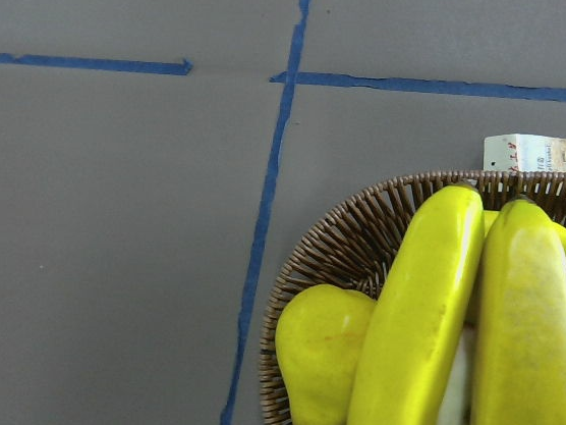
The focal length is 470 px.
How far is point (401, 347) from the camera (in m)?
0.214
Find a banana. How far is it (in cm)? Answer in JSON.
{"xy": [415, 322], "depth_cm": 21.5}
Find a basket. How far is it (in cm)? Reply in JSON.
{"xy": [347, 251], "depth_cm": 31.7}
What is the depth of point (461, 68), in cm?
34.8
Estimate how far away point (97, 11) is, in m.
0.425
